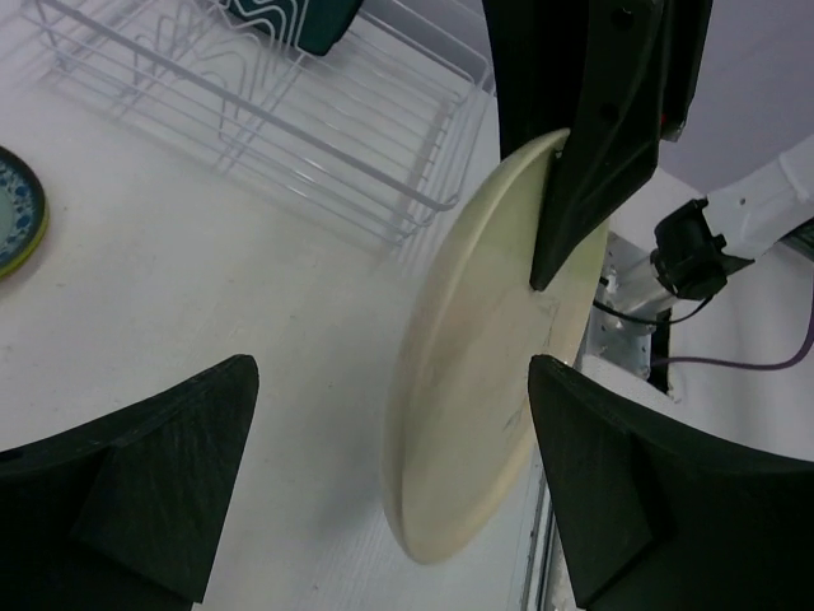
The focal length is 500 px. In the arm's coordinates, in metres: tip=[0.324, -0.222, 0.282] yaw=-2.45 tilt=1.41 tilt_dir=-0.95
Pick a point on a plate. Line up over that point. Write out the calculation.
Plate: at (459, 432)
Where the gripper would land: (271, 502)
Gap right in the image ≈ 0.057 m
Gap up in the image ≈ 0.005 m
Image right, in the arm's axes = (cos(yaw), sin(yaw)) = (cos(-2.45), sin(-2.45)) = (-0.770, -0.638)
Image up, in the arm's axes = (-sin(yaw), cos(yaw)) = (0.638, -0.770)
Move = gap right × image right + gap up × image up = 0.057 × (-0.770, -0.638) + 0.005 × (0.638, -0.770) = (-0.041, -0.040) m
New position = tip + move = (0.324, -0.222) + (-0.041, -0.040) = (0.283, -0.262) m
Length of the move = √((-0.041)² + (-0.040)²) = 0.057 m
Lined up before the move (within 0.02 m)? 0.057 ≥ 0.02, so no
